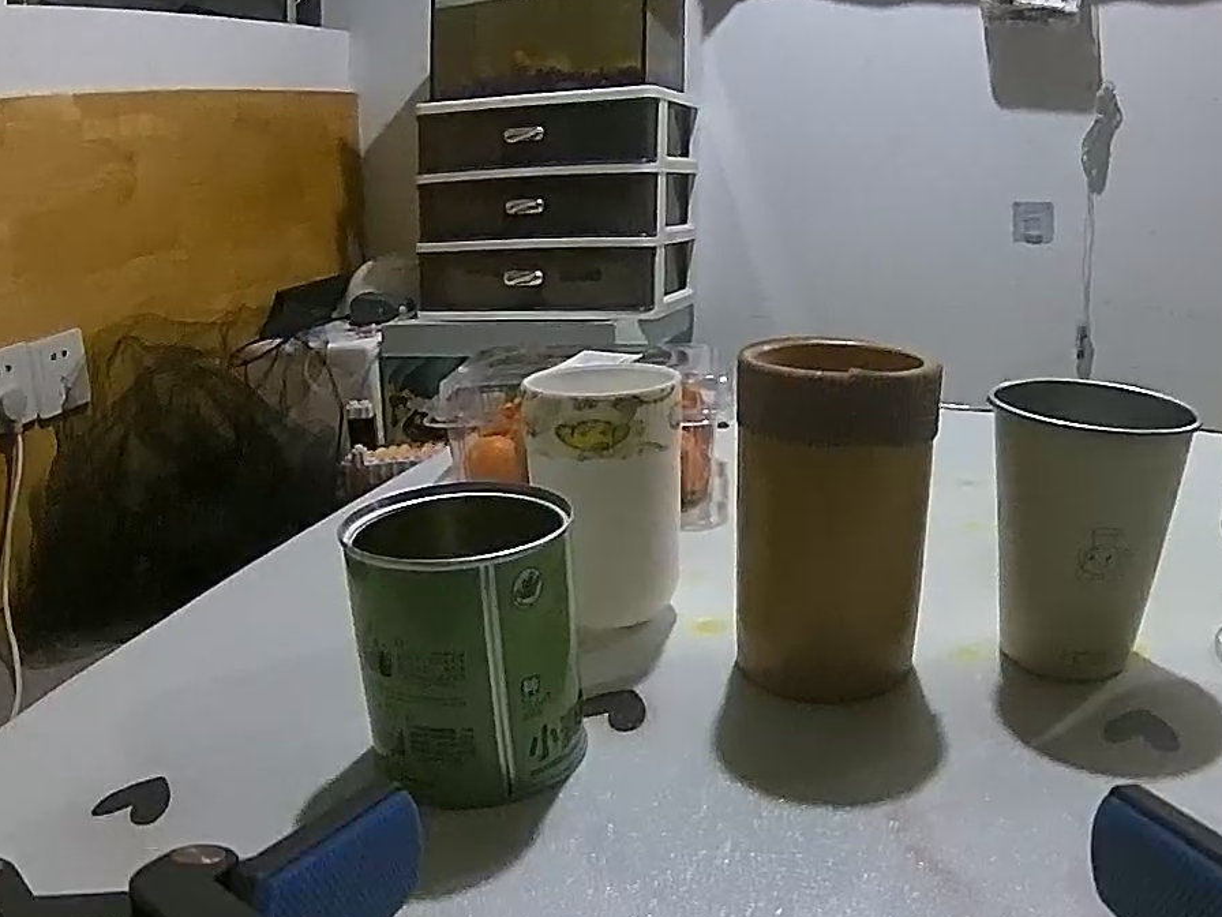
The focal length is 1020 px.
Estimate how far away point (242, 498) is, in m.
0.95
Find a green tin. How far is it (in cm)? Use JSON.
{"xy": [458, 572], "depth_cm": 27.5}
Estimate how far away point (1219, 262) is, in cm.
123.1
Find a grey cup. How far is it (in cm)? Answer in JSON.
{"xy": [1087, 461], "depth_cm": 33.9}
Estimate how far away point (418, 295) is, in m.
1.29
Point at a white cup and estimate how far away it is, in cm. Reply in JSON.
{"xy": [603, 430], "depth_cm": 37.7}
